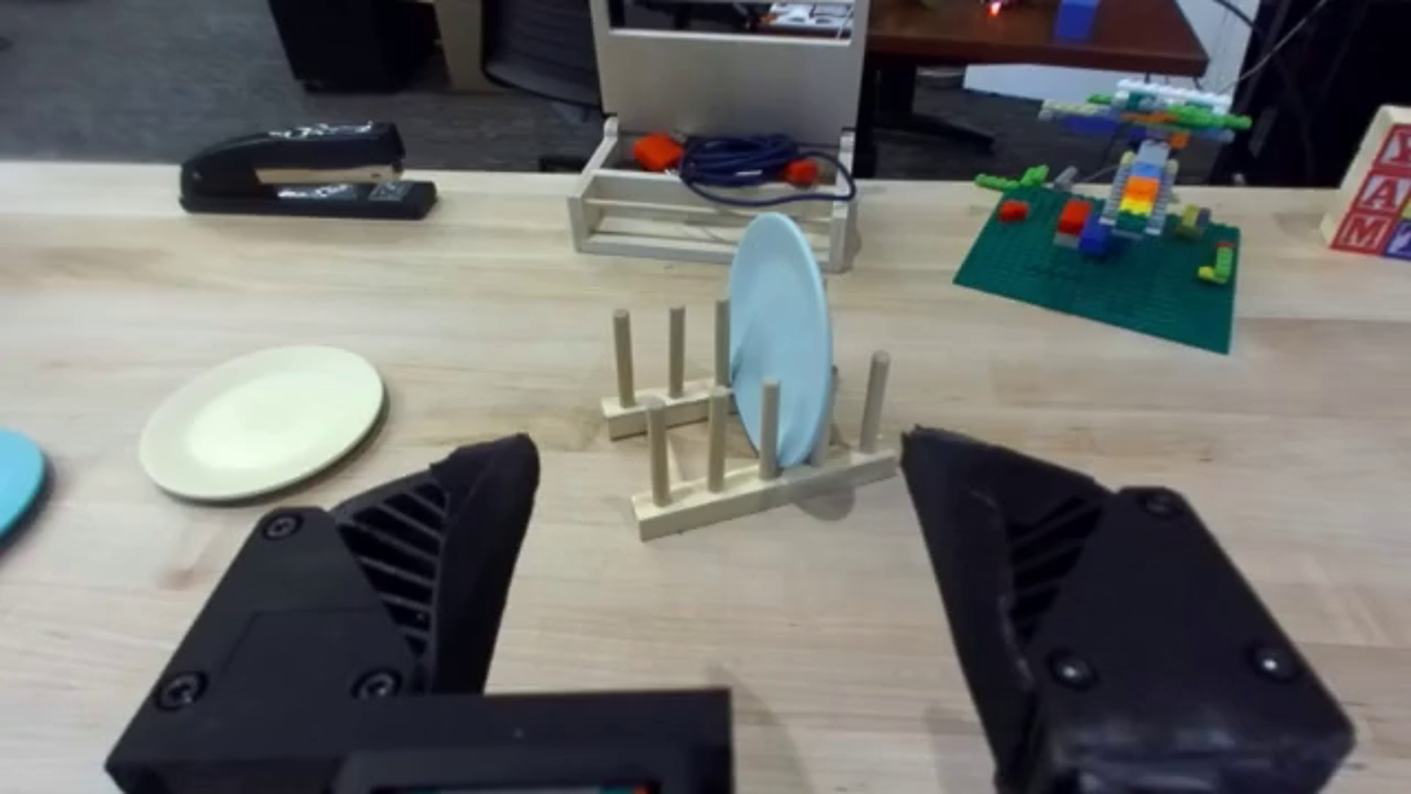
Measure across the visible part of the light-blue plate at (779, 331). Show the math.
Actual size ≈ 11.0 cm
Edge pixels: (781, 215), (781, 466)
Size in pixels = 466 − 215 = 251 px
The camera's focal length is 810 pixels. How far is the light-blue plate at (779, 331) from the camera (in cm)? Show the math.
Depth = focal length × actual size / size in pixels = 810 × 11.0 / 251 = 35.5 cm
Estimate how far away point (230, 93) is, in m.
3.154
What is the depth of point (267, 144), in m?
0.578
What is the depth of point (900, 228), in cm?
57.8
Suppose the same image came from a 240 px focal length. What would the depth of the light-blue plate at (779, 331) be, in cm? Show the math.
Depth = focal length × actual size / size in pixels = 240 × 11.0 / 251 = 10.5 cm
